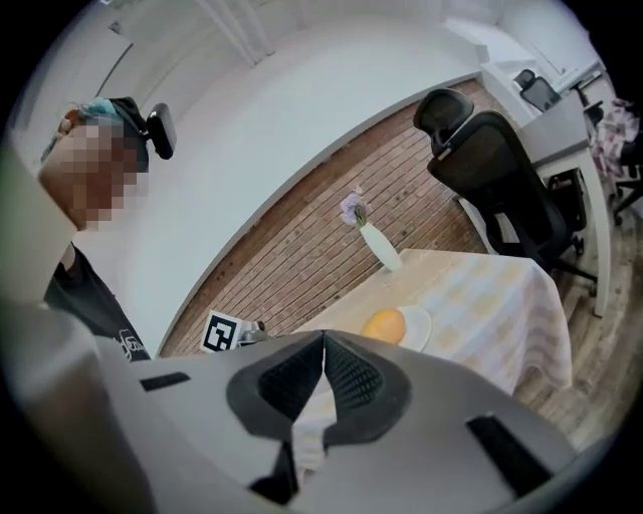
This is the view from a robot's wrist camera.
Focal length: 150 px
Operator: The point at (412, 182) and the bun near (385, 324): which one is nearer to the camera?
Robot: the bun near (385, 324)
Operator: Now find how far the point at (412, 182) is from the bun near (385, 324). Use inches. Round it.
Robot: 37 inches
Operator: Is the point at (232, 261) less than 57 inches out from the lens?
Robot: yep
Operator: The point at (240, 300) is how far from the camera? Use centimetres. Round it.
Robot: 104 centimetres
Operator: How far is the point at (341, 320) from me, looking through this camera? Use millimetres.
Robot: 522 millimetres
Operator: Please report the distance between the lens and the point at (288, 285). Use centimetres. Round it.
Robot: 97 centimetres
